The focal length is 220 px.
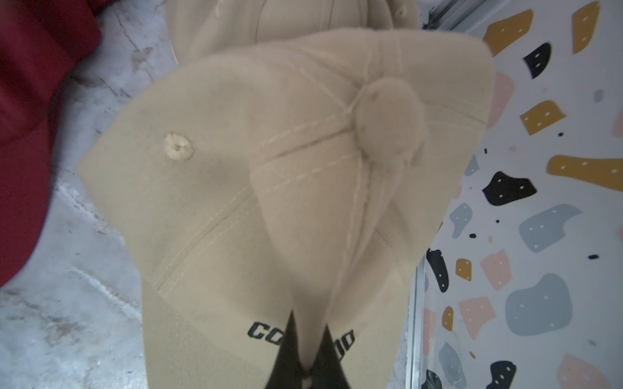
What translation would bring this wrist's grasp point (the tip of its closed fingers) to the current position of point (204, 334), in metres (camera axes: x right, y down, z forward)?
(-0.057, 0.022, 0.025)

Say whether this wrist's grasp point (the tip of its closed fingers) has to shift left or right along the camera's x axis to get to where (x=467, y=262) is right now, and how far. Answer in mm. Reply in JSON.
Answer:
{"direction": "right", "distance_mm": 182}

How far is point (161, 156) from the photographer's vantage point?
8.2 cm

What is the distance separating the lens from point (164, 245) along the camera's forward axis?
0.332 feet

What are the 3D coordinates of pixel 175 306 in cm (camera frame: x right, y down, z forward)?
(-6.8, 5.5, 11.3)

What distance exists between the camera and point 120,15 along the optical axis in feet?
0.575

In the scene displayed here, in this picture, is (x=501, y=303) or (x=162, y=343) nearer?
(x=162, y=343)

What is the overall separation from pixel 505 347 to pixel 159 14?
419mm

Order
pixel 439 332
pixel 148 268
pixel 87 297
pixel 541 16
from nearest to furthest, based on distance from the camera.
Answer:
pixel 148 268, pixel 87 297, pixel 541 16, pixel 439 332

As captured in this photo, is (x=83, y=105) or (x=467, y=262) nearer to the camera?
(x=83, y=105)

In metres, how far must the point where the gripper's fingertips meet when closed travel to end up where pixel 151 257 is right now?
0.080

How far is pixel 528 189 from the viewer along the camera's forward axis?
199 mm

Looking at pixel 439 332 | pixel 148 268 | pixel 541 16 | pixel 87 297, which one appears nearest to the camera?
pixel 148 268

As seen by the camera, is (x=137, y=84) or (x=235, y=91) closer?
(x=235, y=91)

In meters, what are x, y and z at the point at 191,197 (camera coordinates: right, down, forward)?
(-0.047, 0.001, 0.089)

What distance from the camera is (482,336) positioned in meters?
0.226

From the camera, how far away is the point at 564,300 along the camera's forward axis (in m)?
0.172

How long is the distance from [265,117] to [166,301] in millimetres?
118

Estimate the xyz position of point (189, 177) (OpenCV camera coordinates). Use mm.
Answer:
(-46, -6, 86)

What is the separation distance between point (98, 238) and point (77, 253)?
16 mm

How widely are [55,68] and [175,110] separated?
147 mm

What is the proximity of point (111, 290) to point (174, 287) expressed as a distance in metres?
0.107

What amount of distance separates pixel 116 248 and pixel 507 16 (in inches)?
16.42

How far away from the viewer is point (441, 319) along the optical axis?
27.0cm

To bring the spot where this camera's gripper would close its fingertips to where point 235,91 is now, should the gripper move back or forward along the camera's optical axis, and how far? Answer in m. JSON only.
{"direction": "back", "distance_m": 0.028}

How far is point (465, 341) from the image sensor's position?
0.241 m

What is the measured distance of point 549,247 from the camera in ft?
0.600
